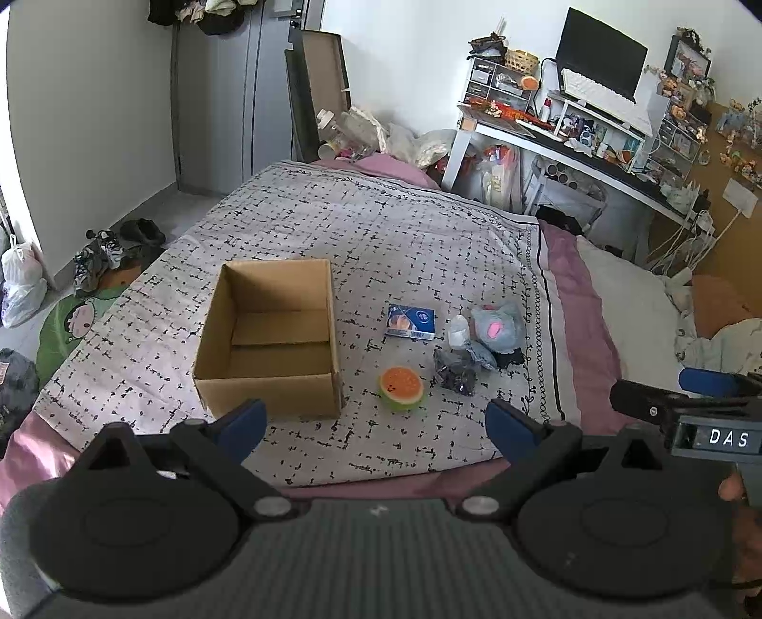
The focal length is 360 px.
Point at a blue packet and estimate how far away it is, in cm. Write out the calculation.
Position in the image: (410, 322)
Endpoints: (386, 319), (435, 325)
Size in the image = √((435 − 386)² + (325 − 319)²) = 49 px
Actual size ≈ 7.0 cm
Distance = focal length × actual size ÷ size in the image = 360 × 7.0 ÷ 49 = 51.4 cm
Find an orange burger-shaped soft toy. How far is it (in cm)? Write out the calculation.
Position in the image: (400, 388)
Endpoints: (383, 396), (419, 377)
Size in the image = √((419 − 383)² + (396 − 377)²) = 41 px
Actual size ≈ 4.9 cm
Distance = focal length × actual size ÷ size in the image = 360 × 4.9 ÷ 41 = 43.0 cm
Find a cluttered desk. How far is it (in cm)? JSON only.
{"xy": [572, 143], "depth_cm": 85.2}
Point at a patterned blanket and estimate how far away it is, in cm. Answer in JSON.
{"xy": [381, 238], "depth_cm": 68.8}
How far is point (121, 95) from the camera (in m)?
0.959
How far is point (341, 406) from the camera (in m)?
0.400
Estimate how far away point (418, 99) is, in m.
1.133
